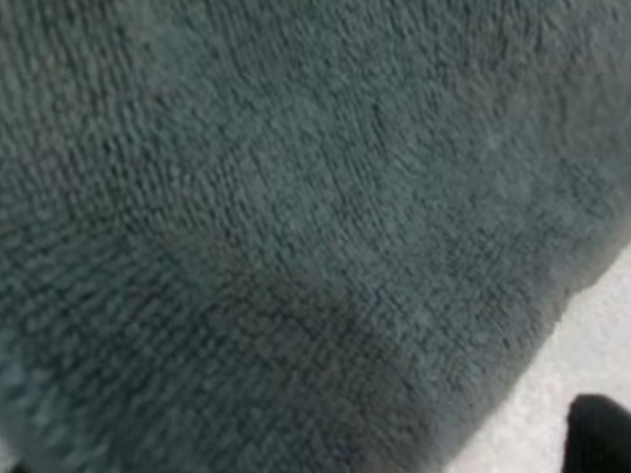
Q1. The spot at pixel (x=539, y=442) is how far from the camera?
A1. 0.249 m.

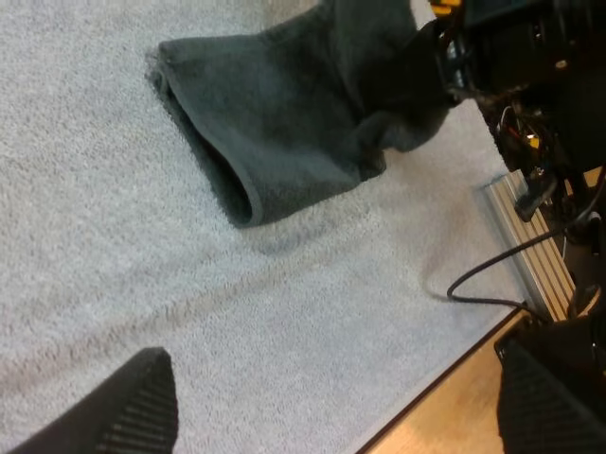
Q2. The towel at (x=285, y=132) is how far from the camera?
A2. 0.433 m.

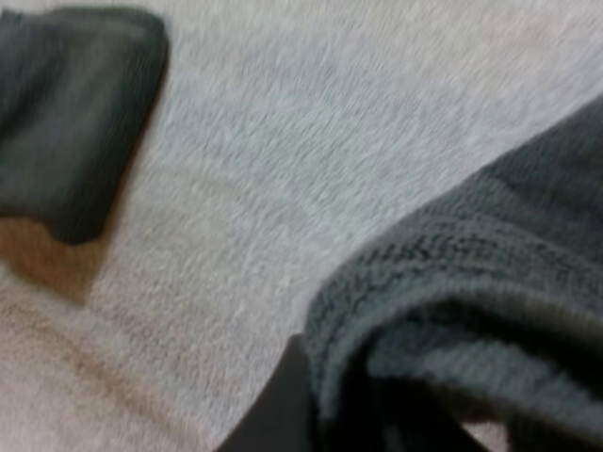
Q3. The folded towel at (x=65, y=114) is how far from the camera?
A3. 0.337 m.

